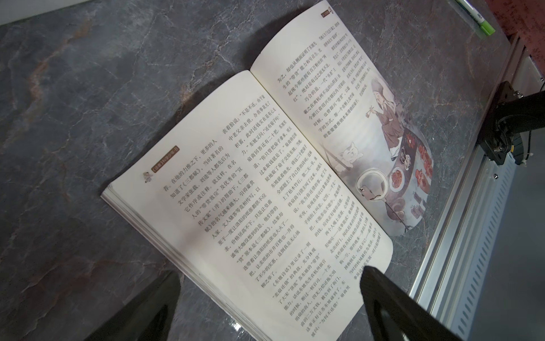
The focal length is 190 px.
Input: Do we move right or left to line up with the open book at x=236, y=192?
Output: left
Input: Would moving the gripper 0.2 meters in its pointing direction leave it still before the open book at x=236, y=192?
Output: no
